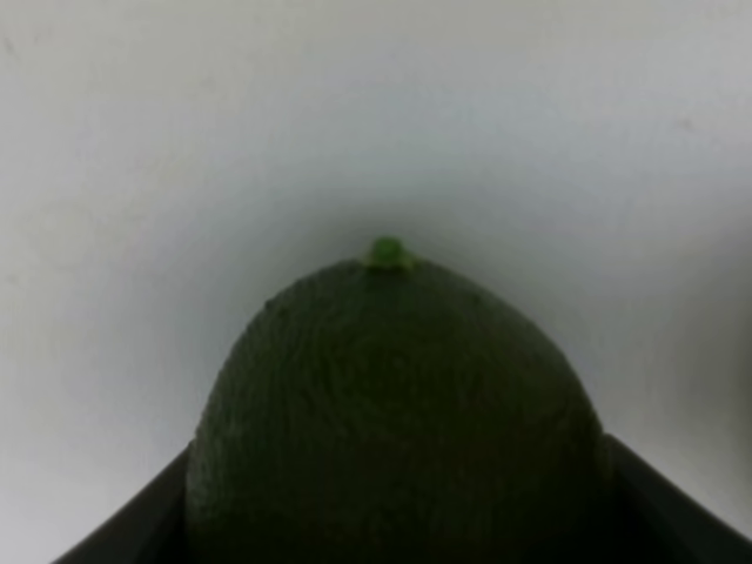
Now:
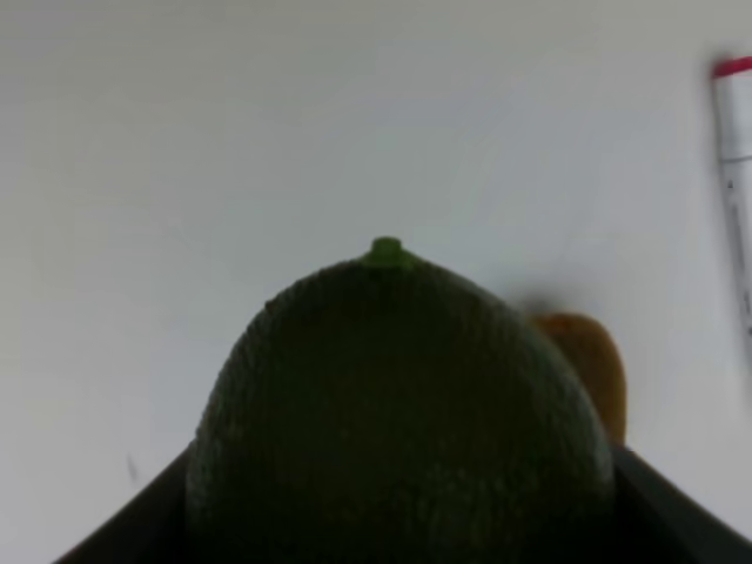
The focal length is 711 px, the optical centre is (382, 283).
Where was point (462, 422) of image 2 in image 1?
on the gripper
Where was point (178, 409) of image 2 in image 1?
[84, 361]
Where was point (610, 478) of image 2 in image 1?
on the gripper
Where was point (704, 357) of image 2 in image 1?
out of view
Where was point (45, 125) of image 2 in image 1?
out of view
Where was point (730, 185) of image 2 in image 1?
out of view
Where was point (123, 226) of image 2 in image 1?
out of view
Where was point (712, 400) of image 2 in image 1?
out of view
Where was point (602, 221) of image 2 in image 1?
out of view
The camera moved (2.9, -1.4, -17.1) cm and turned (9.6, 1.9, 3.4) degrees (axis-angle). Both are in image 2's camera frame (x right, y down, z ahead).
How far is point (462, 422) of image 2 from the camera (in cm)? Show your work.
Same point in image 1: it moves with the camera, so can't triangulate
Depth ≈ 7.9 cm
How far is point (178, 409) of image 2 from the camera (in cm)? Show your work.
Same point in image 1: (84, 361)
Lens distortion: small
With the camera's turn undone = (84, 361) rotated by (-9.6, -1.9, -3.4) degrees = (54, 507)
Disparity in x = 54 - 178 = -124 px
Pixels from centre = 54 - 382 = -328 px
Depth = (focal length · move right - pixels from centre · move ahead) / disparity = (711 · 2.9 - (-328) · (-17.1)) / (-124) = (2061.9 - 5608.8) / (-124) = -3546.9 / (-124) = 28.6 cm
